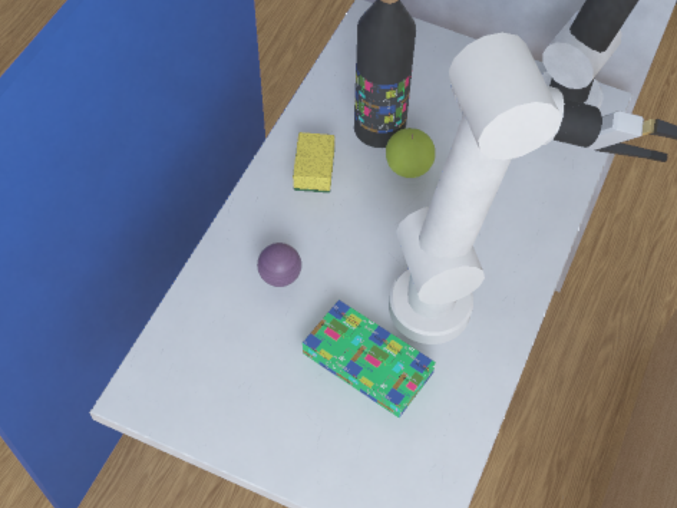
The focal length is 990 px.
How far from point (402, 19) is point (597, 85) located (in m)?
0.431

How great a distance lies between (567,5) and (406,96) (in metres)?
0.364

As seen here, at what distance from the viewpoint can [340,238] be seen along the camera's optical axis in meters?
1.559

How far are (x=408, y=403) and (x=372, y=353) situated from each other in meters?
0.087

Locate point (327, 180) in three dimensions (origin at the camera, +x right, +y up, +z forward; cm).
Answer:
(-1.7, 11.7, 157.5)

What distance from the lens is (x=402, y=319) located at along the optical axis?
1.445 metres

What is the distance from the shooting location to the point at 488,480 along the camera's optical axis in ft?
7.071

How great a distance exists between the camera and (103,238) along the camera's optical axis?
5.793 ft

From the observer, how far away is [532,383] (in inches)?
89.70

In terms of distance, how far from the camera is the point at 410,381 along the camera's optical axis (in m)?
1.391

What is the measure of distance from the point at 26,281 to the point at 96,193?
0.198 m

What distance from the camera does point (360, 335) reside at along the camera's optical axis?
4.687 ft

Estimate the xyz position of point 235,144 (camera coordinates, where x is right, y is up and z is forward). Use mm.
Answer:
(-224, 240, 2193)

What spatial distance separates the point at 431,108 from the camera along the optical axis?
1.703m
